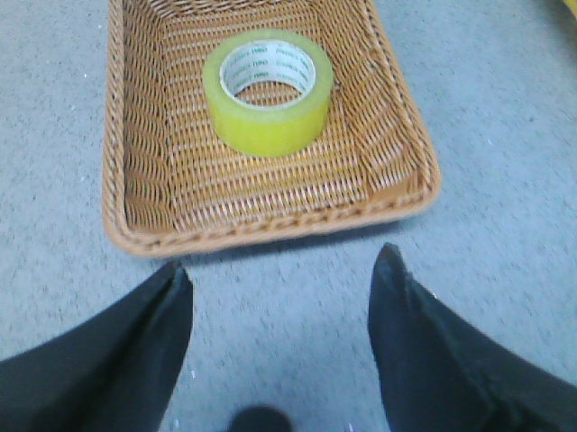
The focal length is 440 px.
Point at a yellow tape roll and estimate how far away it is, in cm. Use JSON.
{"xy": [257, 56], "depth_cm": 40.3}
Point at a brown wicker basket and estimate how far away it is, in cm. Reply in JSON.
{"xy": [181, 193], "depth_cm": 37.7}
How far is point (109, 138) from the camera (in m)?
0.339
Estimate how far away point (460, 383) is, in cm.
7.3
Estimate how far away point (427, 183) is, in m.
0.316
